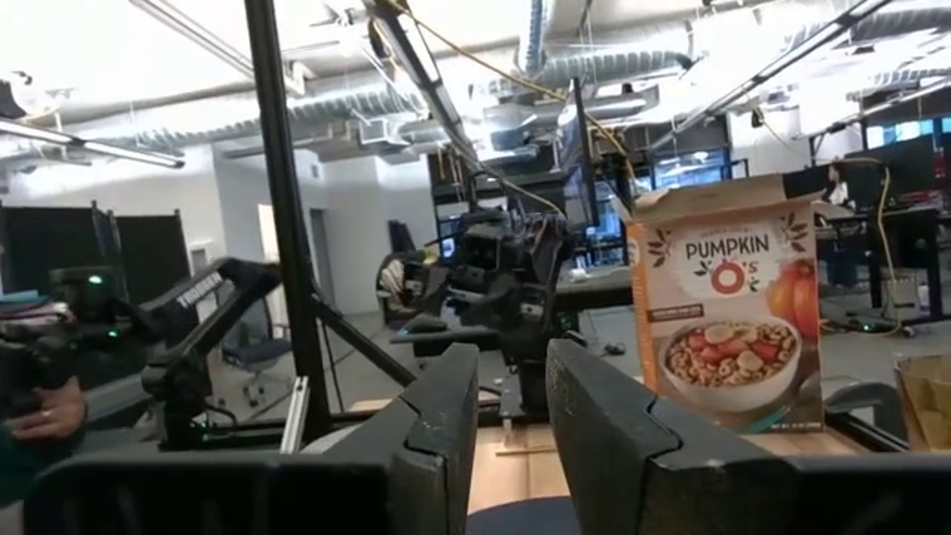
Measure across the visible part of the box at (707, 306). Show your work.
Actual span ≈ 21.3 cm
Edge pixels: (637, 310), (816, 302)
Apparent span = √((816 - 637)² + (310 - 302)²) = 179 px
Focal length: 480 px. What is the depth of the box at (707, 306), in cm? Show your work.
Distance = focal length · actual span / apparent span = 480 · 21.3 / 179 = 57.1 cm
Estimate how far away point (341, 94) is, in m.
4.44
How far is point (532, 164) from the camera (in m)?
5.12
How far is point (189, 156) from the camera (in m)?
4.71
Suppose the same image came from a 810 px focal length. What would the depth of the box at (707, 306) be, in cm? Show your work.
Distance = focal length · actual span / apparent span = 810 · 21.3 / 179 = 96.4 cm
